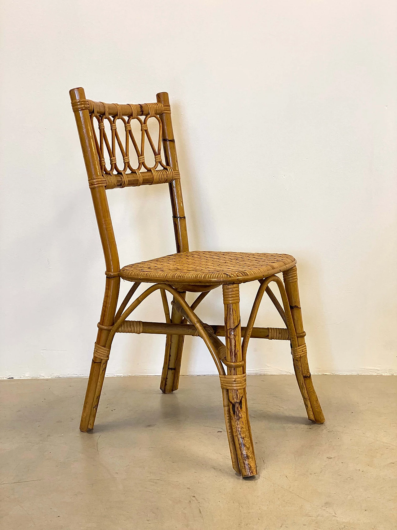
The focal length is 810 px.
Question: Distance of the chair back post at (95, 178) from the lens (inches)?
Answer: ~78.7 in

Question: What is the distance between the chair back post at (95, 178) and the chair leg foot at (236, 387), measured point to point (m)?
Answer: ~0.616 m

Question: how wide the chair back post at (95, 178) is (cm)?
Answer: ~3.1 cm

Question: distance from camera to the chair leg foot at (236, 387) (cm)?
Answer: ~183.7 cm

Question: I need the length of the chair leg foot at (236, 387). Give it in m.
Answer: ~0.432 m

